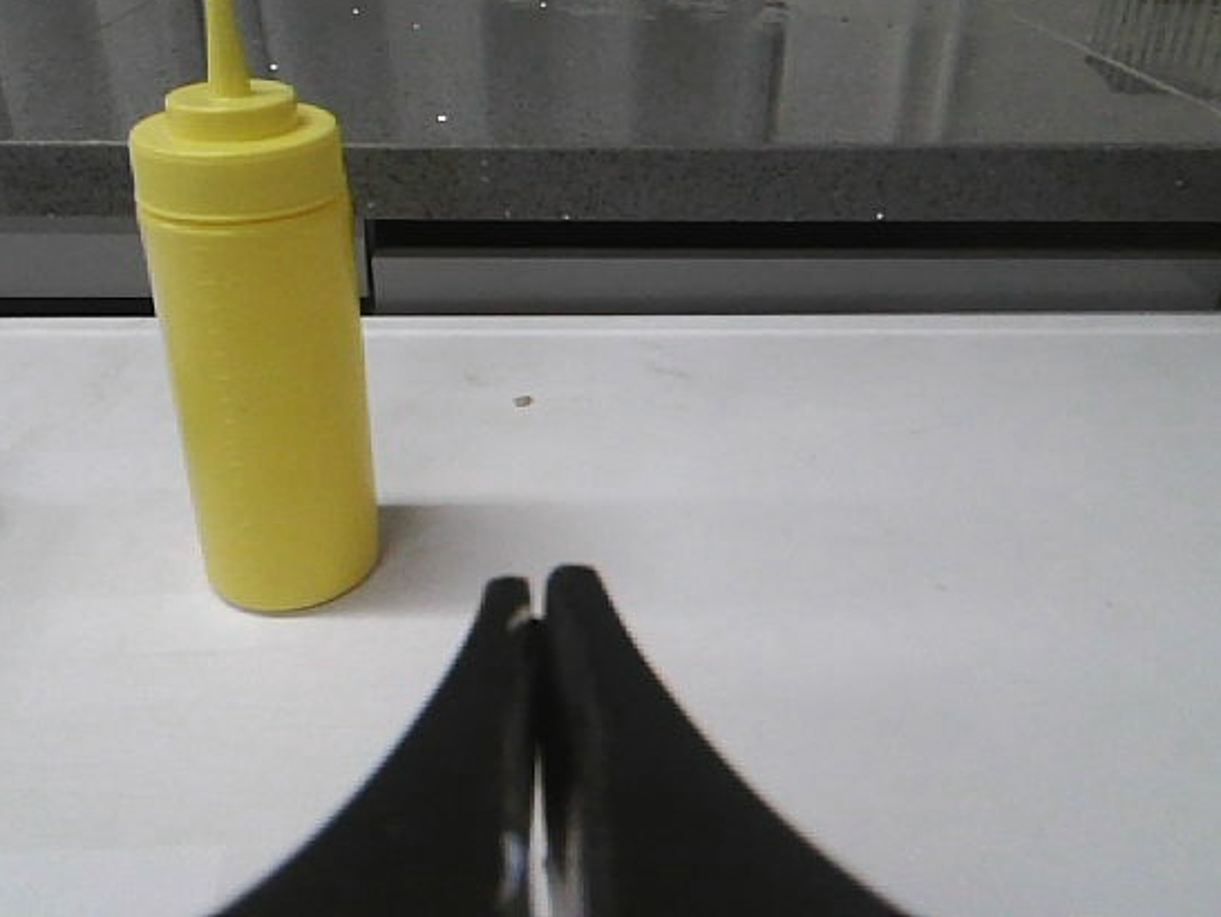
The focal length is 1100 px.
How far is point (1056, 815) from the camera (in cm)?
30.7
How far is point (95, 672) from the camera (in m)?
0.355
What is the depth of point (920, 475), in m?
0.456
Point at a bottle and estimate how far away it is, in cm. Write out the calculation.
Pixel: (242, 191)
Opposite edges: (152, 283), (351, 252)
Size in the image = sqrt((351 - 152)**2 + (283 - 252)**2) = 201 px
True size ~ 5.9 cm
Depth = focal length * true size / size in the image = 1100 * 5.9 / 201 = 32.3 cm
